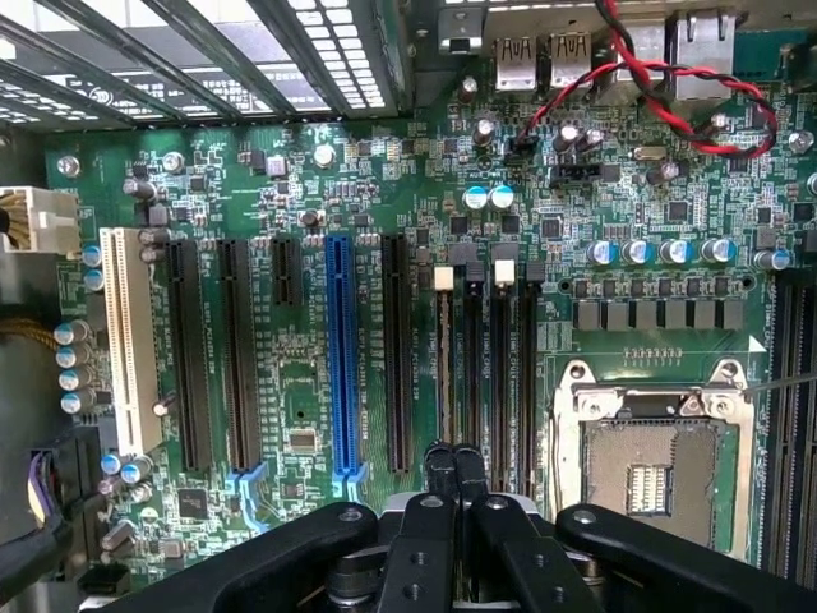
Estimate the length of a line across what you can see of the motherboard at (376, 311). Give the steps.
Physical size ≈ 27.1 cm
Opposite edges: (66, 322), (778, 298)
Size in the image = √((778 - 66)² + (322 - 298)²) = 712 px
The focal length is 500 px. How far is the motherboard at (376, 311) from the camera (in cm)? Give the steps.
Depth = focal length · physical size / size in the image = 500 · 27.1 / 712 = 19.0 cm
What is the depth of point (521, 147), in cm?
16.8
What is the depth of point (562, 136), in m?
0.170
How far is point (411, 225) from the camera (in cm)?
18.8
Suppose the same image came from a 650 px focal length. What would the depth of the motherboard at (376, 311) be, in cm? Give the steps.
Depth = focal length · physical size / size in the image = 650 · 27.1 / 712 = 24.7 cm
